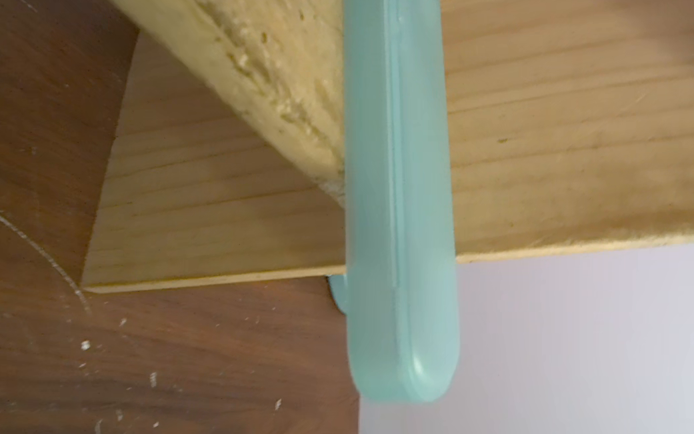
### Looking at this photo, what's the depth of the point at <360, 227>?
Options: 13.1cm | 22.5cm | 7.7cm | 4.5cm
13.1cm

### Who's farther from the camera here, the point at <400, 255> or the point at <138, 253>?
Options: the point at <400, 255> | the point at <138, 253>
the point at <138, 253>

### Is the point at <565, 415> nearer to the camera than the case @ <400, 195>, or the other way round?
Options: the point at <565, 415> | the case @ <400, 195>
the case @ <400, 195>

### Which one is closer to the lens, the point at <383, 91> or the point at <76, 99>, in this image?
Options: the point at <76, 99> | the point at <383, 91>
the point at <383, 91>

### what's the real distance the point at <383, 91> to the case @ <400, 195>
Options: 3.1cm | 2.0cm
3.1cm

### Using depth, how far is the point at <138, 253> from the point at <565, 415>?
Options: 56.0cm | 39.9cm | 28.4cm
56.0cm

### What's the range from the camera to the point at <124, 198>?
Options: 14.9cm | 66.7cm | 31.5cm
31.5cm

